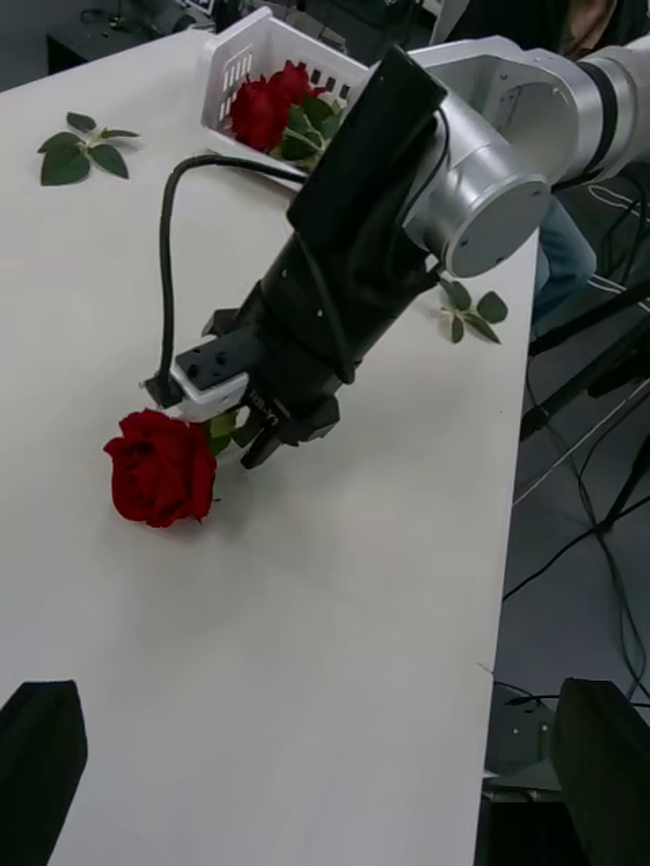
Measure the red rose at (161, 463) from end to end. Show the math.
True size ~ 7.5 cm
Edges: (152, 411), (171, 522)
Size in pixels = sqrt((171 - 152)**2 + (522 - 411)**2) = 113 px
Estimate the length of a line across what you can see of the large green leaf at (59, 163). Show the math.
True size ~ 4.7 cm
Edges: (44, 163), (88, 163)
Size in pixels = 88 - 44 = 44 px
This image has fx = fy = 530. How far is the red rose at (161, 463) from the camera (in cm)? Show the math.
Depth = focal length * true size / size in pixels = 530 * 7.5 / 113 = 35.2 cm
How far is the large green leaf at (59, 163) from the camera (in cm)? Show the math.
Depth = focal length * true size / size in pixels = 530 * 4.7 / 44 = 56.6 cm
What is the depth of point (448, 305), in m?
0.706
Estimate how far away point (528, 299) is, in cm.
79.9
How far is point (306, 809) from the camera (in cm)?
31.8
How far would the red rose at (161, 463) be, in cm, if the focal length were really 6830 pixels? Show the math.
Depth = focal length * true size / size in pixels = 6830 * 7.5 / 113 = 453.3 cm
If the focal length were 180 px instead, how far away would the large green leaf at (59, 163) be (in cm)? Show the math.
Depth = focal length * true size / size in pixels = 180 * 4.7 / 44 = 19.2 cm
